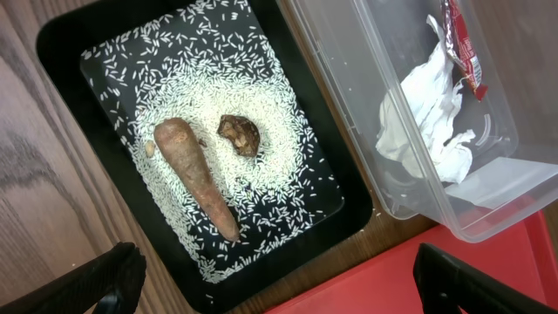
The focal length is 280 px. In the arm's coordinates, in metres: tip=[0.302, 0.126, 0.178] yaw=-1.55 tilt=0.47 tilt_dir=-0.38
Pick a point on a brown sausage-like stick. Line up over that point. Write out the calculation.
Brown sausage-like stick: pixel (175, 138)
Going straight down, the gripper lands at: (240, 188)
Offset right in the picture ~ -0.056 m
Offset up in the picture ~ 0.046 m
Picture right, in the arm's axes = (cos(yaw), sin(yaw)) = (cos(-1.55), sin(-1.55)) = (0.021, -1.000)
Picture up, in the arm's axes = (-sin(yaw), cos(yaw)) = (1.000, 0.021)
Move = offset right * picture right + offset up * picture up = -0.056 * (0.021, -1.000) + 0.046 * (1.000, 0.021) = (0.045, 0.057) m
New position = tip + move = (0.302, 0.126) + (0.045, 0.057) = (0.347, 0.183) m
Distance to move = sqrt(0.045**2 + 0.057**2) = 0.073 m
Lined up before moving (within 0.02 m)? 0.073 >= 0.02, so no
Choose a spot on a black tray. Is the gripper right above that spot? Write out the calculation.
Black tray: pixel (82, 29)
Going straight down, the gripper lands at: (240, 188)
Offset right in the picture ~ -0.131 m
Offset up in the picture ~ 0.134 m
Picture right, in the arm's axes = (cos(yaw), sin(yaw)) = (cos(-1.55), sin(-1.55)) = (0.021, -1.000)
Picture up, in the arm's axes = (-sin(yaw), cos(yaw)) = (1.000, 0.021)
Move = offset right * picture right + offset up * picture up = -0.131 * (0.021, -1.000) + 0.134 * (1.000, 0.021) = (0.131, 0.134) m
New position = tip + move = (0.302, 0.126) + (0.131, 0.134) = (0.433, 0.260) m
Distance to move = sqrt(0.131**2 + 0.134**2) = 0.187 m
Lined up (within 0.02 m)? 0.187 >= 0.02, so no
